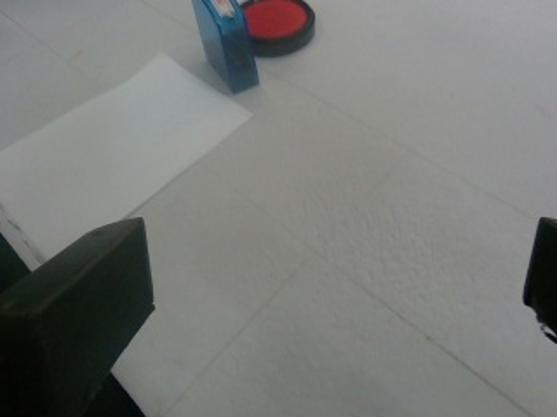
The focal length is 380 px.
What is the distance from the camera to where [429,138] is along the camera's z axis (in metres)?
0.235

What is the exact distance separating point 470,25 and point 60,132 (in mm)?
322

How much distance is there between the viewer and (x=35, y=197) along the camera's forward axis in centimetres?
24.0

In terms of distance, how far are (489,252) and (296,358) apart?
0.113 m

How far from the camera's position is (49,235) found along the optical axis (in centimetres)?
22.3

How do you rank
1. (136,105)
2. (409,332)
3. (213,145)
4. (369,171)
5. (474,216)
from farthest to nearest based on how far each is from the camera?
(136,105)
(213,145)
(369,171)
(474,216)
(409,332)

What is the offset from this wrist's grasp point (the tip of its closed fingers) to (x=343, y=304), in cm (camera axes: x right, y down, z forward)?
(1.6, 4.1, 7.3)

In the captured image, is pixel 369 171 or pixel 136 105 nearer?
pixel 369 171

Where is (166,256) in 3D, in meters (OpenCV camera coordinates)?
(-0.061, 0.026, 0.210)

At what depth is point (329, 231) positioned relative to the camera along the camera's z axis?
207 mm

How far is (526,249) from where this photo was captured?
189 millimetres

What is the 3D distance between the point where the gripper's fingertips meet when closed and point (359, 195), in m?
0.112

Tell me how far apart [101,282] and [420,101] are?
0.239 meters

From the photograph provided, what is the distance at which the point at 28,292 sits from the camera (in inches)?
2.48

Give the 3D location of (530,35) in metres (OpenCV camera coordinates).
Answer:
(0.197, -0.136, 0.281)

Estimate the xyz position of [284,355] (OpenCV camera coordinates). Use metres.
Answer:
(0.003, 0.068, 0.176)

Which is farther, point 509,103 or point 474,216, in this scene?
point 509,103

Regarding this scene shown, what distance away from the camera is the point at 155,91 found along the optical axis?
0.283 m

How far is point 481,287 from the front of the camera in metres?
0.181

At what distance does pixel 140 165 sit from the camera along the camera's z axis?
24.6cm

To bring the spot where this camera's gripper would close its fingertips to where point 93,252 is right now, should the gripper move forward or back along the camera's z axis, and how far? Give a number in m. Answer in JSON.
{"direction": "back", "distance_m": 0.036}

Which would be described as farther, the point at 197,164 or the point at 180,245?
the point at 197,164

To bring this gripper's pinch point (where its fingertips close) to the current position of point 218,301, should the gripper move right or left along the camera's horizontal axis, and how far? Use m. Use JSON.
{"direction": "left", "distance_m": 0.046}

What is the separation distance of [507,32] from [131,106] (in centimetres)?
29.4

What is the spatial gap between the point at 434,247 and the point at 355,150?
0.078 m

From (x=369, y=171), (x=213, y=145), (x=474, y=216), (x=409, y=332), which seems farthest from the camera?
(x=213, y=145)

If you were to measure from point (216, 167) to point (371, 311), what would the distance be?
0.417 feet
